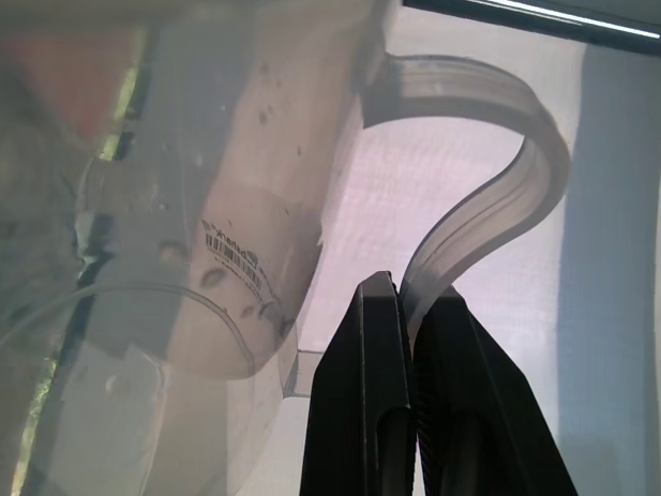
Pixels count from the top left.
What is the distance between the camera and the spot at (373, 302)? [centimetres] I'd estimate 7.6 cm.
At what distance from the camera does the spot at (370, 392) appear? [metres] It's about 0.062 m away.
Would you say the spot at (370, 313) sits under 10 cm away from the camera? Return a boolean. true
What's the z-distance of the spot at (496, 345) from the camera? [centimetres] Estimated at 7.1 cm.
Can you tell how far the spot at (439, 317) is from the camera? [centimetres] Looks like 7.3 cm.
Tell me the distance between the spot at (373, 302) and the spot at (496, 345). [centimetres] That's roughly 2.2 cm.
